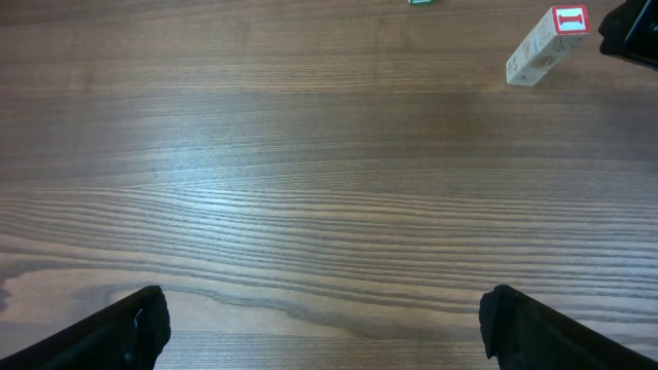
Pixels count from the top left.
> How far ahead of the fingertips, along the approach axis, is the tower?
26.5 centimeters along the approach axis.
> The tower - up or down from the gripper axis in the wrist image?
Shift up.
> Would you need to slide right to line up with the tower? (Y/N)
Y
